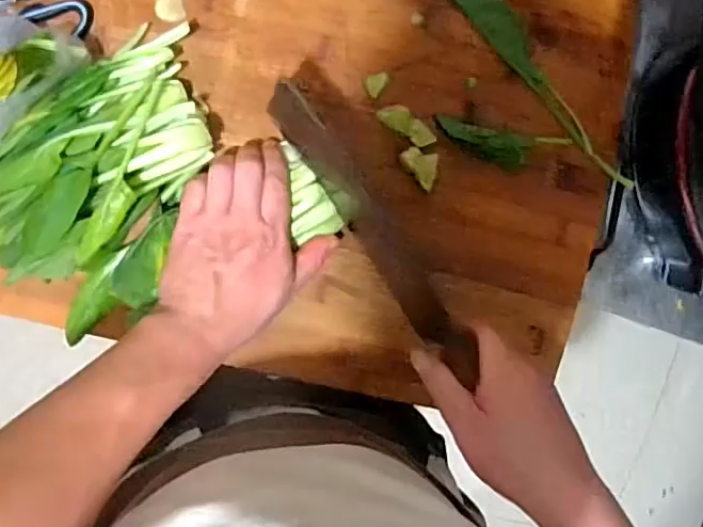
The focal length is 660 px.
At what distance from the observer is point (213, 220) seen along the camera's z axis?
42.1cm

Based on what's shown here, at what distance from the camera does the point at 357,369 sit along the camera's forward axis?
506mm

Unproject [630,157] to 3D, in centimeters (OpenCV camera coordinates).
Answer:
(23.8, -9.3, 51.6)

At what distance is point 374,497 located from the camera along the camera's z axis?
320mm

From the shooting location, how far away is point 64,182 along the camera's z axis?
39.5cm

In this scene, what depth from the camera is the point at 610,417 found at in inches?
56.31

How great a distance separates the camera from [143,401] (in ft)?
1.170

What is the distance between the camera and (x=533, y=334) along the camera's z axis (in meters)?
0.509

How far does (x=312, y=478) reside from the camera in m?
0.333

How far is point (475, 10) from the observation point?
47.0cm
